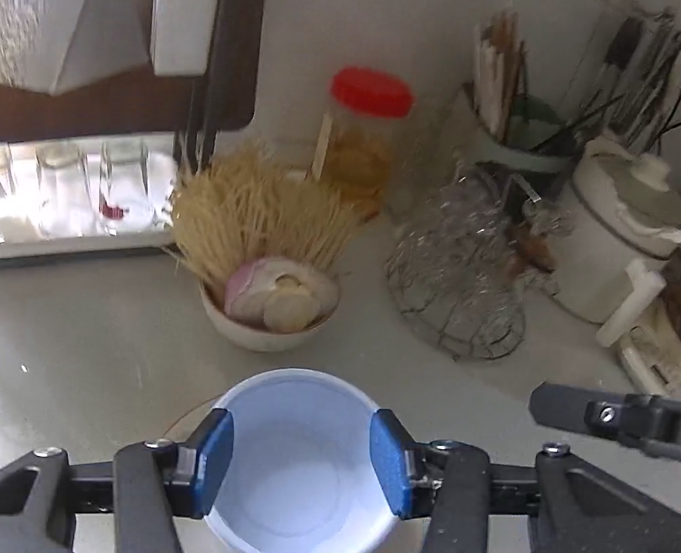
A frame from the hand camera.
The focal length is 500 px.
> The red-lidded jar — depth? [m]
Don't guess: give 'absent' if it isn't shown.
0.515
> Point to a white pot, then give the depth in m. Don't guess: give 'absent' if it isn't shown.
626,232, 0.519 meters
